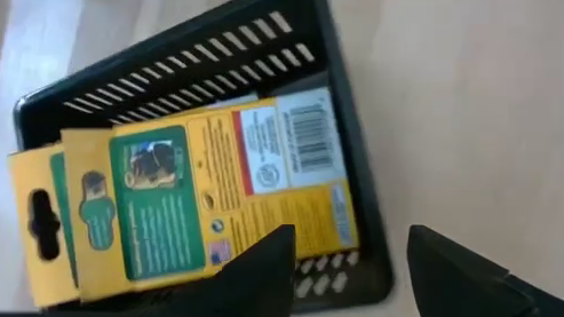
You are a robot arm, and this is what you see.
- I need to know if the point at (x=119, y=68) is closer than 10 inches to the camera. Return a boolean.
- true
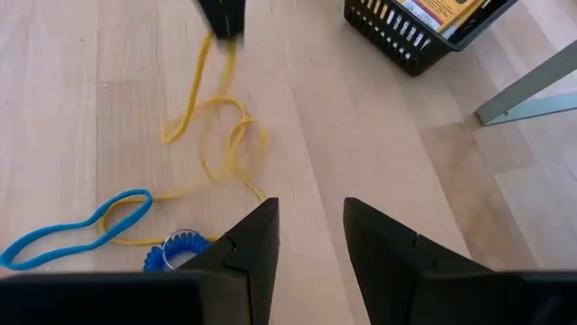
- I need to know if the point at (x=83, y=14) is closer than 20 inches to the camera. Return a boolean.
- true
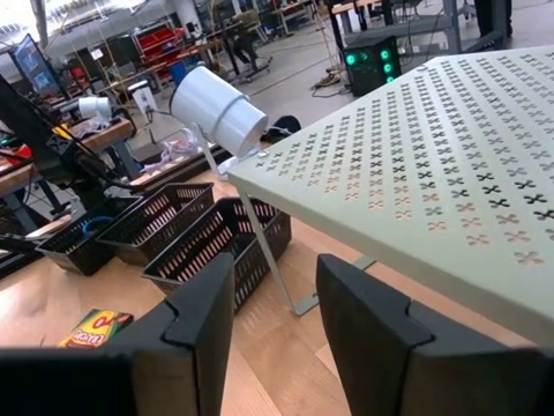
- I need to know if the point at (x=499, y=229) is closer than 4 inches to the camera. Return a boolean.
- false
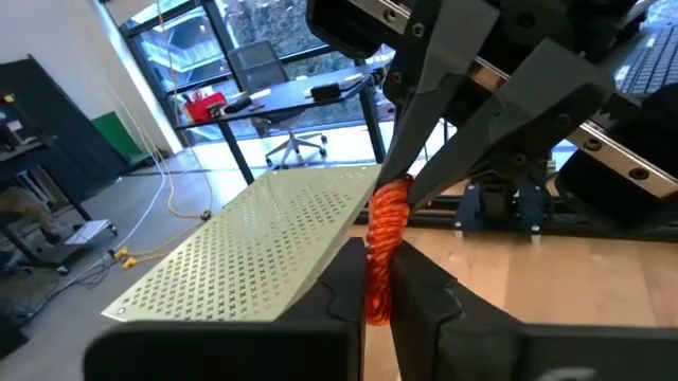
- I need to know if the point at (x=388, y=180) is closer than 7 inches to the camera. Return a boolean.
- true
